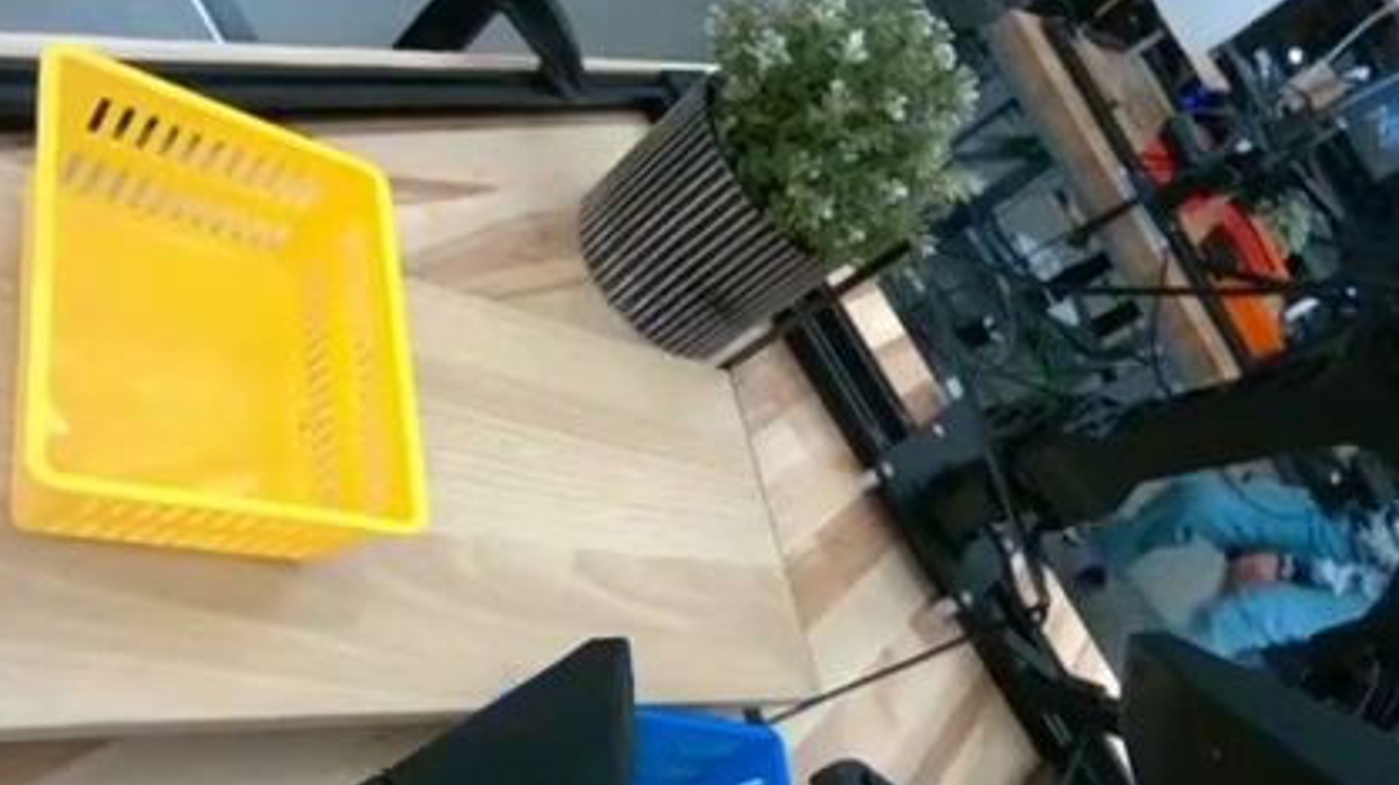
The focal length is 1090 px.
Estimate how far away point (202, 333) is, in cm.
38.7
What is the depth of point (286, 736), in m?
0.394
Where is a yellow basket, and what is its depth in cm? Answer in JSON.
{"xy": [213, 374], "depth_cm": 38.2}
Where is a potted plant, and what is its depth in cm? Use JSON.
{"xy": [786, 172], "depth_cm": 56.8}
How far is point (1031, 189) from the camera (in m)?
2.913
